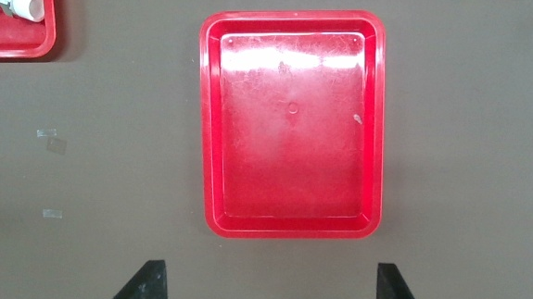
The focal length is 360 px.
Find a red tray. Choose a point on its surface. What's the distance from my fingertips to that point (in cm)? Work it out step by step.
Where the fingertips would meet: at (275, 270), depth ≈ 16.4 cm
Red tray: at (293, 80), depth ≈ 54.3 cm
Ahead = object depth - fingertip depth = 54.3 - 16.4 = 37.9 cm
Right of the fingertips ≈ 0.2 cm
Down from the fingertips ≈ -14.9 cm
Straight-line distance = √(ahead² + right² + down²) = √(37.9² + 0.2² + (-14.9)²) = 40.7 cm
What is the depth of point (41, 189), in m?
0.573
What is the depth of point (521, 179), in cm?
55.3
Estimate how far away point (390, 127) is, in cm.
54.8
